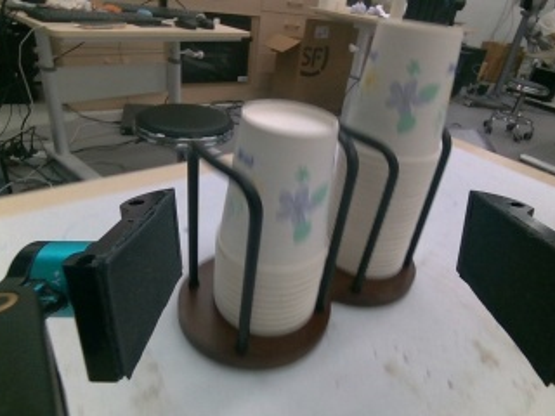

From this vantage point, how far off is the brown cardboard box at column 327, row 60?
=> Roughly 262 centimetres.
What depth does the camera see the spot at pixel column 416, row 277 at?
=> Roughly 33 centimetres.
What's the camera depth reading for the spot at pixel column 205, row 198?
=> Roughly 40 centimetres.
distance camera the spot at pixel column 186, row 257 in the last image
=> Roughly 31 centimetres.
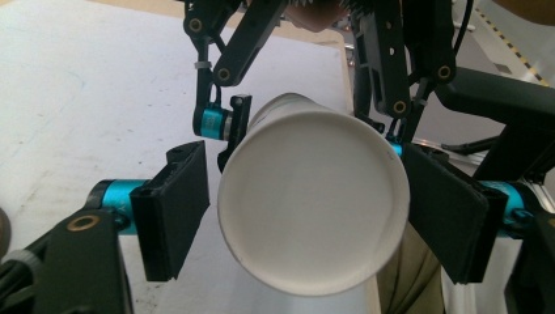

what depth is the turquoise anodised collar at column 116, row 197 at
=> Roughly 7 centimetres.
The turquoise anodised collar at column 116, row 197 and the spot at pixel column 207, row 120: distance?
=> Roughly 6 centimetres.
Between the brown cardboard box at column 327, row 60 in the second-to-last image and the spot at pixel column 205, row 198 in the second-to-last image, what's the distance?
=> Roughly 248 centimetres.
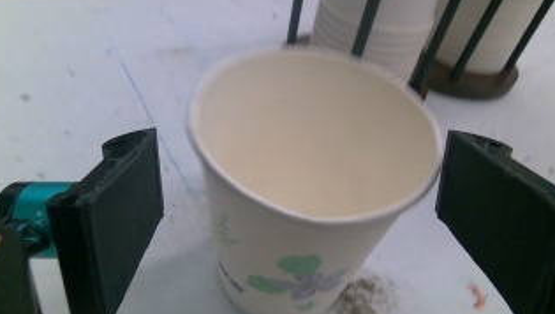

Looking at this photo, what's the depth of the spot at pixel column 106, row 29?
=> Roughly 29 centimetres.
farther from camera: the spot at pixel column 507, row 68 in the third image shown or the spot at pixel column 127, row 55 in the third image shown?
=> The spot at pixel column 507, row 68 in the third image shown.
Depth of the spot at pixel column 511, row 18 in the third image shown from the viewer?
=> Roughly 27 centimetres.
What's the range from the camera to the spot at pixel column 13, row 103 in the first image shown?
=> Roughly 217 centimetres.
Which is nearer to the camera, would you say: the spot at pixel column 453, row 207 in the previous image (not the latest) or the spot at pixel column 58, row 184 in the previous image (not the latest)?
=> The spot at pixel column 453, row 207 in the previous image (not the latest).
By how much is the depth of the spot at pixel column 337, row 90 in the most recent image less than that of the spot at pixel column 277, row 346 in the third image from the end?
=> 11 centimetres.
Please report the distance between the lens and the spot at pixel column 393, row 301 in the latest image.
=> Roughly 16 centimetres.
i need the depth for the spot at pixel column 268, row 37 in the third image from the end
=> Roughly 273 centimetres.
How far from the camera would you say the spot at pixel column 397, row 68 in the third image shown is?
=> Roughly 24 centimetres.
